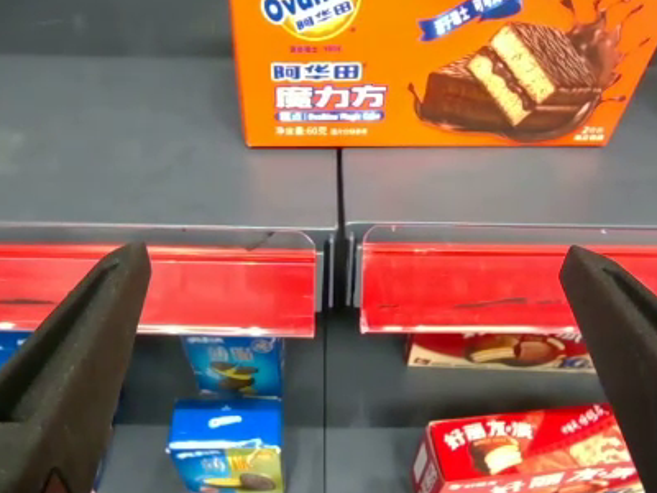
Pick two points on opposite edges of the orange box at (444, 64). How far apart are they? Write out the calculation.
Real size ≈ 18.0 cm
Edge pixels: (235, 64), (647, 64)
Apparent size = 647 − 235 = 412 px
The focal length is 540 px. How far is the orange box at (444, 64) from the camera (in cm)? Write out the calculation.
Distance from the camera = focal length × real size / apparent size = 540 × 18.0 / 412 = 23.6 cm
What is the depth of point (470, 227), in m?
0.237
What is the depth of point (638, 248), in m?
0.234
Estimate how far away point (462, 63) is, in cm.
23.4
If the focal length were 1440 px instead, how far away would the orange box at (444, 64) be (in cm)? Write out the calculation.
Distance from the camera = focal length × real size / apparent size = 1440 × 18.0 / 412 = 62.9 cm
